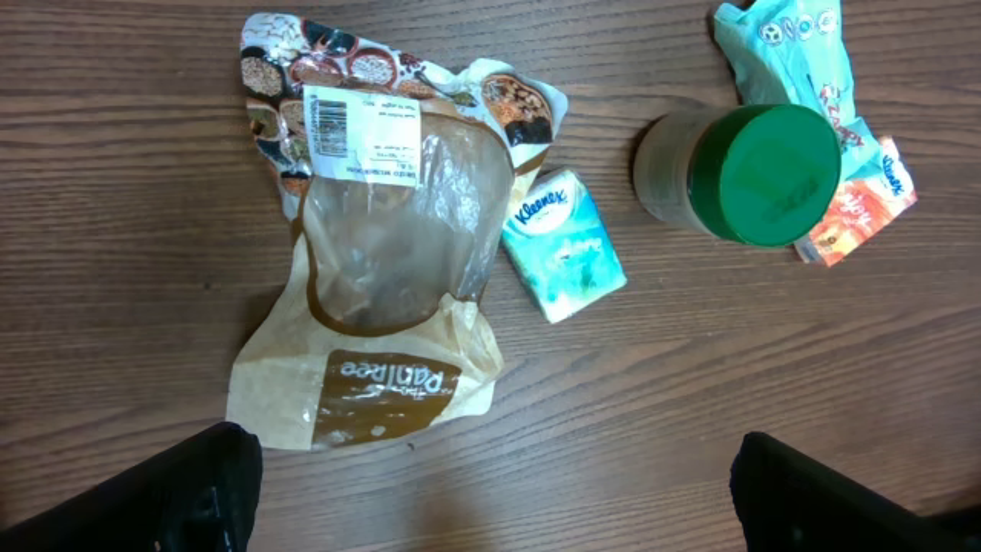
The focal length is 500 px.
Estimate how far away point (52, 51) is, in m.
0.225
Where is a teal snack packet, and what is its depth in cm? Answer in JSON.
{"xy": [777, 37], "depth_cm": 27.2}
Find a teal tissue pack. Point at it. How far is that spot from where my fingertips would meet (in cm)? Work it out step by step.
Where the fingertips would meet: pixel (488, 453), depth ≈ 9.5 cm
Teal tissue pack: pixel (557, 239), depth ≈ 27.3 cm
Ahead = object depth − fingertip depth = 27.3 − 9.5 = 17.8 cm
Right of the fingertips ≈ 3.6 cm
Down from the fingertips ≈ -5.4 cm
Straight-line distance = √(ahead² + right² + down²) = √(17.8² + 3.6² + (-5.4)²) = 18.9 cm
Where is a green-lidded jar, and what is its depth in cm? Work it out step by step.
Location: (738, 169)
Edge pixels: (737, 109), (737, 241)
Size in the image = 241 − 109 = 132 px
Real size ≈ 6.2 cm
Depth = focal length × real size ÷ size in the image = 500 × 6.2 ÷ 132 = 23.5 cm
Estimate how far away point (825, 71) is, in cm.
28.4
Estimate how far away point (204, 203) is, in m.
0.255
